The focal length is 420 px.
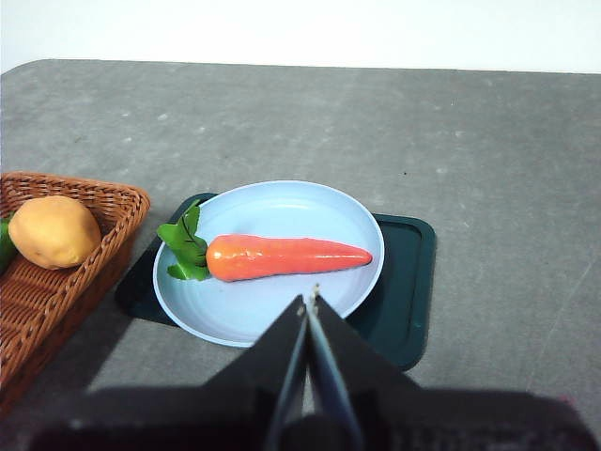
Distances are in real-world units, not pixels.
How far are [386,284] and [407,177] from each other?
165 millimetres

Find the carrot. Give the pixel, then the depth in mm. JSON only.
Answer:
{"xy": [285, 257], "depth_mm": 358}

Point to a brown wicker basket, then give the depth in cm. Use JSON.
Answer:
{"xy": [113, 202], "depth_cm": 40.5}

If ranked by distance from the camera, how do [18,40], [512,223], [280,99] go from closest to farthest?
[512,223] → [280,99] → [18,40]

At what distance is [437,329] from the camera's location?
1.097 feet

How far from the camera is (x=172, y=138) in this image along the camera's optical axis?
0.597 meters

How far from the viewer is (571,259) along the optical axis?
14.70 inches

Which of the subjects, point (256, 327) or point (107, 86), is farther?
point (107, 86)

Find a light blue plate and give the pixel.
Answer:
[263, 320]

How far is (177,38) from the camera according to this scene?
30.28 inches

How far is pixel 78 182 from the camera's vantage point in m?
0.409

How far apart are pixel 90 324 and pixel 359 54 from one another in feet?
1.860

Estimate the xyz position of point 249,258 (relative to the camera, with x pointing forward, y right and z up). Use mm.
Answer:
(355, -49, -29)

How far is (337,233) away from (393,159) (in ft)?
0.524

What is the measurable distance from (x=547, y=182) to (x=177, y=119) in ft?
1.642

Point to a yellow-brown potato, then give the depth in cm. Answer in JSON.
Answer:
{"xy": [52, 231], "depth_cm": 35.4}

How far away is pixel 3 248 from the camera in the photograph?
1.295 ft

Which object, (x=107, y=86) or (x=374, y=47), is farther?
(x=107, y=86)

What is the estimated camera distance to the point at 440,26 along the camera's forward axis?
0.641m

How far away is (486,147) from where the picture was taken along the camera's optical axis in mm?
514

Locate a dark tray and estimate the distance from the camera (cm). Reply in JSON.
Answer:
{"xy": [406, 282], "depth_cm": 36.5}

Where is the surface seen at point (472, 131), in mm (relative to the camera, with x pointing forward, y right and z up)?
(542, 210, 119)
